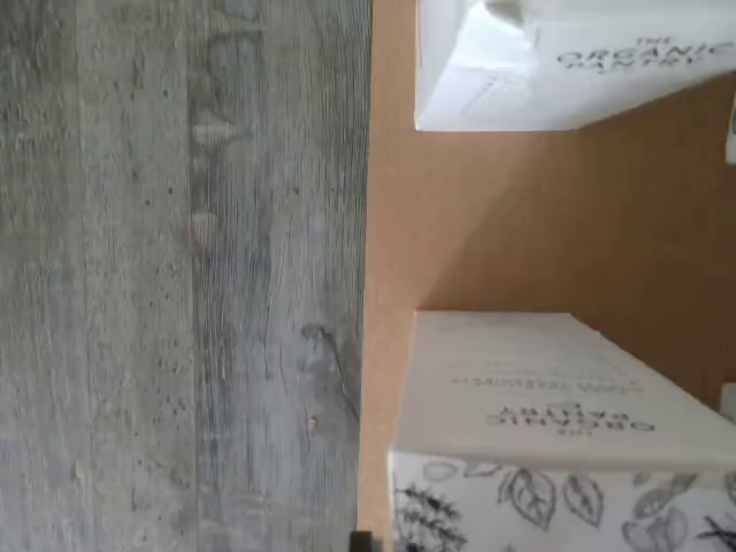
Comparing the spot at pixel (x=584, y=31) and the spot at pixel (x=220, y=442), the more distant object is the spot at pixel (x=220, y=442).
Between the spot at pixel (x=468, y=123) and the spot at pixel (x=681, y=265), the distance is eleven centimetres.
The distance from the camera to the spot at pixel (x=468, y=123) is twenty-six centimetres.
Between the spot at pixel (x=566, y=217) and the spot at pixel (x=120, y=468), the greater distance from the camera belongs to the spot at pixel (x=120, y=468).
Looking through the camera, the spot at pixel (x=659, y=167) is about twenty-eight centimetres away.
The distance from the camera to the spot at pixel (x=681, y=265) comes out to twenty-nine centimetres.
